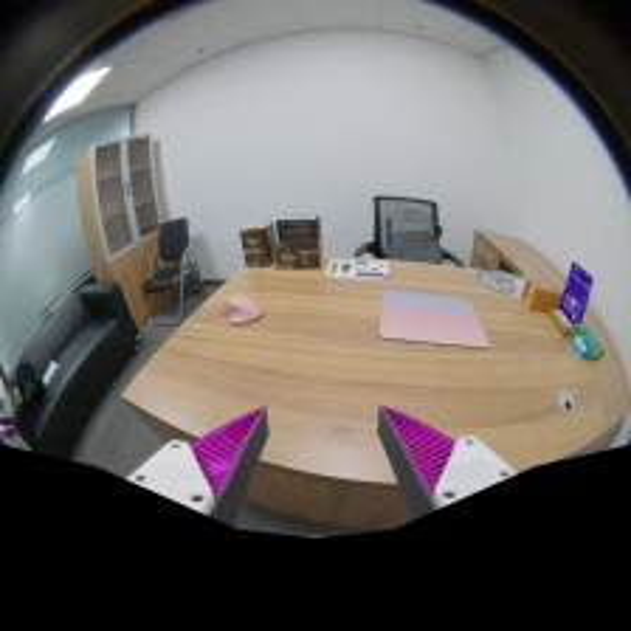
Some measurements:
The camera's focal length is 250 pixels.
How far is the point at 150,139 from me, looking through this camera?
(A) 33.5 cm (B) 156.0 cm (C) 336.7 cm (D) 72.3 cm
(B) 156.0 cm
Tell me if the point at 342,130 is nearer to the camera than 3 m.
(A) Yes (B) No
(A) Yes
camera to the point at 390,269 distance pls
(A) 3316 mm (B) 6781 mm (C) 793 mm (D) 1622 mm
(C) 793 mm
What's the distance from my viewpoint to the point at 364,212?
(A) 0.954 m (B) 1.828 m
(B) 1.828 m
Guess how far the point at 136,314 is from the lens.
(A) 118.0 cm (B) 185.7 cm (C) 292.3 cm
(B) 185.7 cm
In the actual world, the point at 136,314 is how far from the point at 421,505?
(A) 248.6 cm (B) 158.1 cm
(A) 248.6 cm
